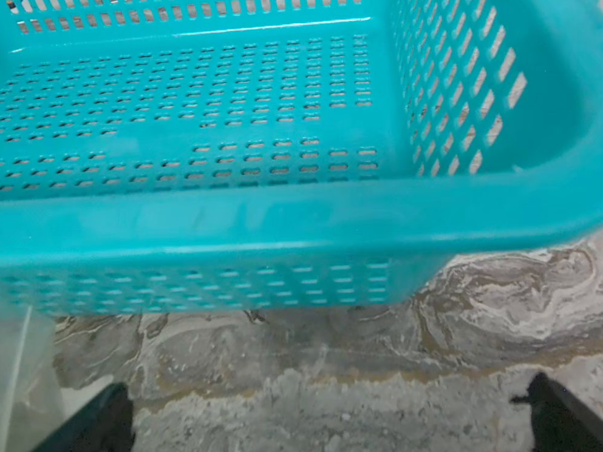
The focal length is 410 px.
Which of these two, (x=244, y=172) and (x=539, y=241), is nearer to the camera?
(x=539, y=241)

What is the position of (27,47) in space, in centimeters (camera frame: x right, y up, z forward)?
(-20.3, 12.6, 31.0)

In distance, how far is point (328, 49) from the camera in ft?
0.875

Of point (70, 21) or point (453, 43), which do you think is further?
point (70, 21)

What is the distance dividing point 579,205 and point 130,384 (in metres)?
0.164

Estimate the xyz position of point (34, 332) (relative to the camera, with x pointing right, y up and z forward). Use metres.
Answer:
(-0.112, -0.040, 0.189)

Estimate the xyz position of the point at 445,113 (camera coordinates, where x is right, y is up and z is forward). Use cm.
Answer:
(6.0, 4.4, 16.1)

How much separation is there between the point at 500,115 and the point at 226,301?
4.48 inches

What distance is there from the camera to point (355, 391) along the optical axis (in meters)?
0.155

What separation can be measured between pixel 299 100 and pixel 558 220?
19.1cm

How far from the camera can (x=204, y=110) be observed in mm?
251

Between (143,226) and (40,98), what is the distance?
0.827 ft

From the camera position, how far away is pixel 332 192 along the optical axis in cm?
8.5

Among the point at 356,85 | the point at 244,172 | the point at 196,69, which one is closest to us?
the point at 244,172

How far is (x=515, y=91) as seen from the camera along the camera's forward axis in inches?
4.37

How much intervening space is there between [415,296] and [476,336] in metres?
0.027

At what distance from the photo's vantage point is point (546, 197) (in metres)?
0.075

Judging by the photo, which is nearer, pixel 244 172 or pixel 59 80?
pixel 244 172

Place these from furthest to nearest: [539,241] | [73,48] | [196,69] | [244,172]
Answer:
1. [73,48]
2. [196,69]
3. [244,172]
4. [539,241]

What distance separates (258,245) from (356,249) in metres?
0.019

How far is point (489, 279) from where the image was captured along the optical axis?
6.61 inches

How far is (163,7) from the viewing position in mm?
282

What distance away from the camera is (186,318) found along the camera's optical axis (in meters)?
0.181
